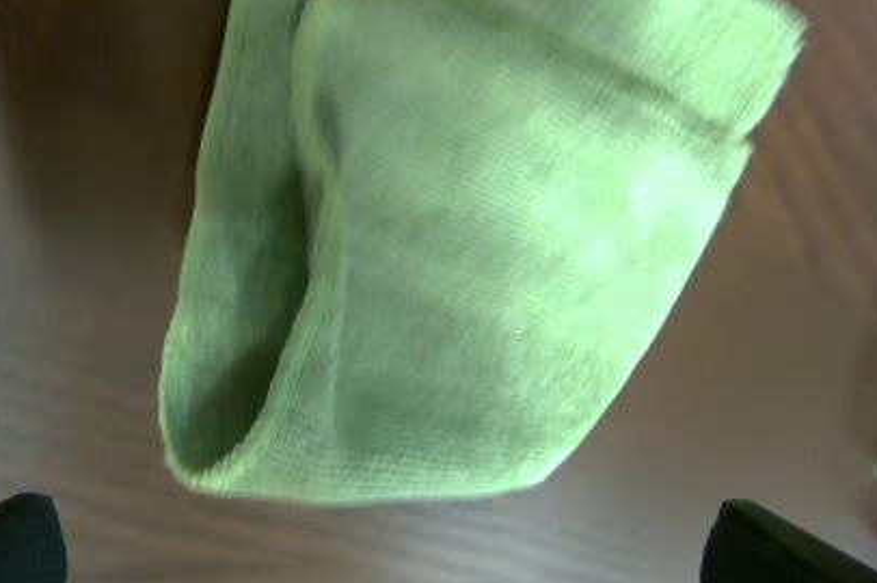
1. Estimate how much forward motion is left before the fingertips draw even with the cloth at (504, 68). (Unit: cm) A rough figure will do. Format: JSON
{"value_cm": 10}
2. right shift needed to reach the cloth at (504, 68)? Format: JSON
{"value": true}
